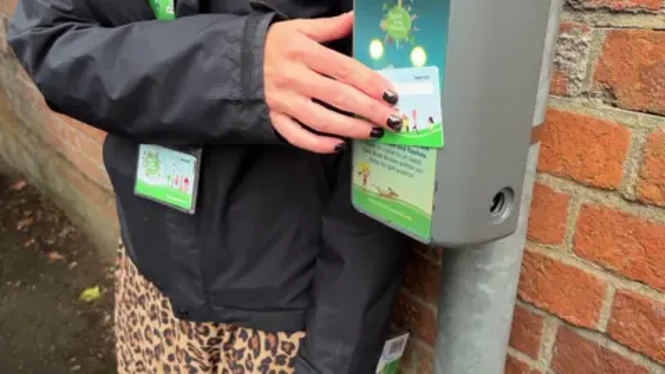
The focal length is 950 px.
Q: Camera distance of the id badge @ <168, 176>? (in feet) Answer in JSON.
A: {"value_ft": 4.1}
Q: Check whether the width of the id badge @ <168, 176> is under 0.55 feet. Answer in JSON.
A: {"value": true}
